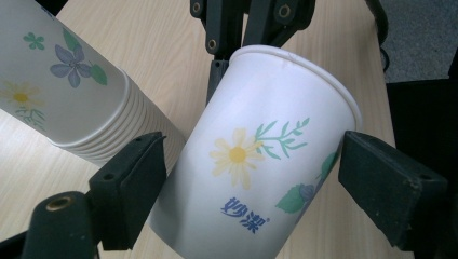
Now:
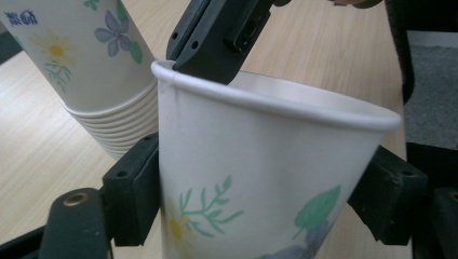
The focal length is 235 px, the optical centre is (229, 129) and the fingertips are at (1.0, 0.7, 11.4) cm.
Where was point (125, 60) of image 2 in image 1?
[90, 86]
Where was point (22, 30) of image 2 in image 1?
out of view
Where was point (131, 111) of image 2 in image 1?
[116, 127]
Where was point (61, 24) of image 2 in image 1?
[15, 73]
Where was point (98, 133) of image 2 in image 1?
[93, 156]
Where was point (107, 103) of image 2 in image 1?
[90, 127]
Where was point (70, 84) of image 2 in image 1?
[46, 123]
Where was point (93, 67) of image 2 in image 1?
[61, 102]
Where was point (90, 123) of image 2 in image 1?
[81, 150]
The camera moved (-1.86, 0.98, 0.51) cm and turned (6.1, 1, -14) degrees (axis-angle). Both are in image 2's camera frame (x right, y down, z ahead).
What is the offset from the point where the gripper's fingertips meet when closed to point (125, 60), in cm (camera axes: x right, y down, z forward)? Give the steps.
Same point in image 1: (90, 86)
Lens distortion: small
Without the rotation = (90, 86) rotated by (-6.1, -1, 14) degrees = (99, 79)
Disparity in x = 99 - 125 = -26 px
Pixels from centre = 99 - 229 = -130 px
Depth = (focal length * move right - pixels from centre * move ahead) / disparity = (235 * (-1.86) - (-130) * 0.51) / (-26) = (-437.1 - (-66.3)) / (-26) = -370.8 / (-26) = 14.3 cm
Right of the camera = (x - centre x) * depth / focal length = (125 - 229) * 14.3 / 235 = -6.3 cm
Down from the camera = (y - centre y) * depth / focal length = (60 - 129) * 14.3 / 235 = -4.2 cm
Offset = (right, down, depth) - fingertips = (-6.3, -4.2, 14.3) - (1.0, 0.7, 11.4) = (-7.3, -4.9, 2.9) cm
If I closed now, would that point be between the fingertips? no
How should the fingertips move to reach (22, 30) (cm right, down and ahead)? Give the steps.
Same point in image 1: out of view, so can't triangulate
Depth by eye: about 11.3 cm
Right of the camera = (x - centre x) * depth / focal length = (22 - 229) * 11.3 / 235 = -10.0 cm
Down from the camera = (y - centre y) * depth / focal length = (30 - 129) * 11.3 / 235 = -4.8 cm
Offset = (right, down, depth) - fingertips = (-10.0, -4.8, 11.3) - (1.0, 0.7, 11.4) = (-11.0, -5.5, -0.1) cm
If I closed now, would that point be between the fingertips? no
